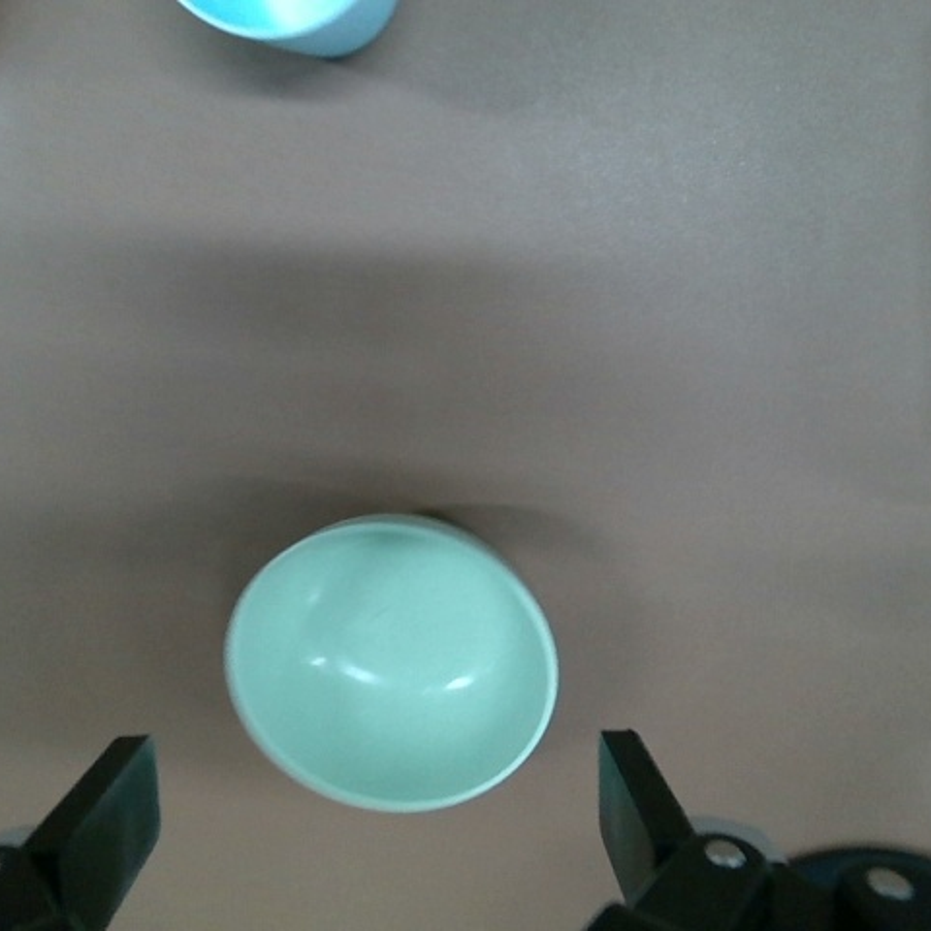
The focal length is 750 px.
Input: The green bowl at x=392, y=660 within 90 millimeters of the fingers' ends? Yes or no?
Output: No.
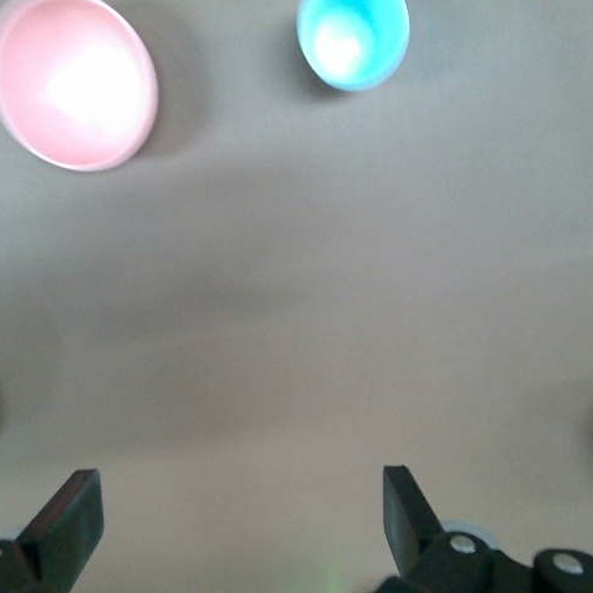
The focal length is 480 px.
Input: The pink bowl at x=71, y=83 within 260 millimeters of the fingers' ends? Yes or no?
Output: No.
